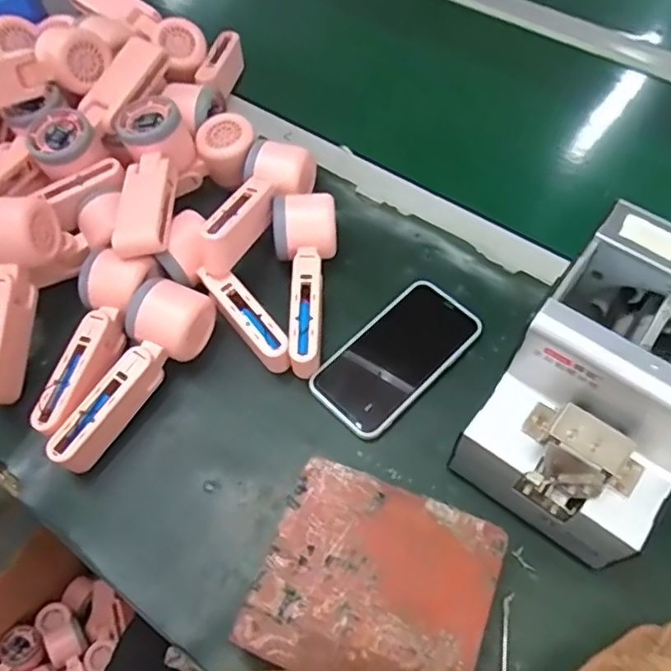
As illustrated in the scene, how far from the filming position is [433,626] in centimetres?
37.5

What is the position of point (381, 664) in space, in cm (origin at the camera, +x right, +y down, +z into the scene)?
(2.8, 20.0, 36.5)

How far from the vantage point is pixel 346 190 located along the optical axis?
583 millimetres

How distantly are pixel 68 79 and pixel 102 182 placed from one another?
0.356 ft

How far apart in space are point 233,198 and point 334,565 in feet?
0.991

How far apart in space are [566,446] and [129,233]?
1.192 feet

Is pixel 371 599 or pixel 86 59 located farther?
pixel 86 59

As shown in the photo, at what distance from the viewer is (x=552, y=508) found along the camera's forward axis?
1.258 feet

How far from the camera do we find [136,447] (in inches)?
19.04

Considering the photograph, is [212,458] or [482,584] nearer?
[482,584]

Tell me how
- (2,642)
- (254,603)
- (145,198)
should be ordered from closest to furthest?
1. (254,603)
2. (145,198)
3. (2,642)

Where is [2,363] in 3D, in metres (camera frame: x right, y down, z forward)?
(-0.258, 0.022, 0.464)

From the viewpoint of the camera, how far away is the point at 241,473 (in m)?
0.469

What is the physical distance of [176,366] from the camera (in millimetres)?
499

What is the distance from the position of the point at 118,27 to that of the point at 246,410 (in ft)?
1.402

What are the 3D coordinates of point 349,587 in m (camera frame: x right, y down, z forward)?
(0.009, 0.162, 0.386)

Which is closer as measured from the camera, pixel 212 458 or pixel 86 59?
pixel 212 458

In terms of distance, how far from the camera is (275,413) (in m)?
0.487

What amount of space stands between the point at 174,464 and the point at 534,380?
0.278 m

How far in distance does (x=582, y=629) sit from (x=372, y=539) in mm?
159

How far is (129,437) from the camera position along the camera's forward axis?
1.594 feet

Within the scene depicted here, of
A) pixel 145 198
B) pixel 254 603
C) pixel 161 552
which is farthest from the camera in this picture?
pixel 145 198

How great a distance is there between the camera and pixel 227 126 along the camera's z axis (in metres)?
0.575
